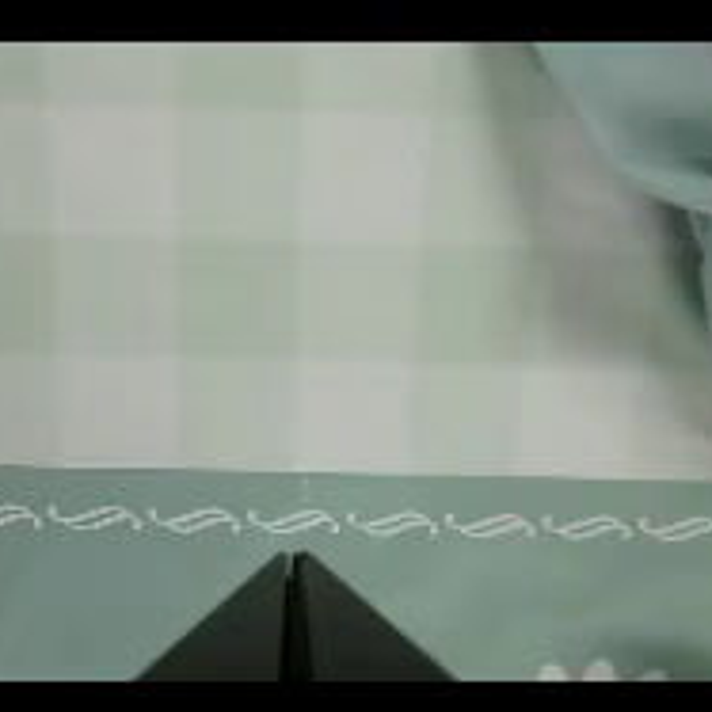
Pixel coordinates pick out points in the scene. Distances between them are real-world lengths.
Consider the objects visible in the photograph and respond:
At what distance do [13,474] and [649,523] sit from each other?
24.4 cm

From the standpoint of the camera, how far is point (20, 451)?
1.012 feet

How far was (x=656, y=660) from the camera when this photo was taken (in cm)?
36.2

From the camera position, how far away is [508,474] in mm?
337

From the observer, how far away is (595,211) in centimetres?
31.4

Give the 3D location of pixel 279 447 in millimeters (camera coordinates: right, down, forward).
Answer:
(-28, 34, 322)

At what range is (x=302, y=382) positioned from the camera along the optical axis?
1.038 feet

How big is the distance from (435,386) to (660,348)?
0.083 m

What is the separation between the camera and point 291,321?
31.0cm

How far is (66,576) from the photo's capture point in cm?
32.2

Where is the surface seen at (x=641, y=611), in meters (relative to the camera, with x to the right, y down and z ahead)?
(0.114, 0.103, 0.357)

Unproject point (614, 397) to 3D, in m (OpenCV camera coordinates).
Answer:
(0.096, 0.016, 0.334)

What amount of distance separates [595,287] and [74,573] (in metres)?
0.220

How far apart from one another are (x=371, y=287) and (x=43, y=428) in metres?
0.128

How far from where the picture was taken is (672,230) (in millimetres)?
320

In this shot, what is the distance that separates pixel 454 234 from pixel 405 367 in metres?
0.050

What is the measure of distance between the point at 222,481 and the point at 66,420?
61mm

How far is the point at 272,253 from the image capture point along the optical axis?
30.3 cm
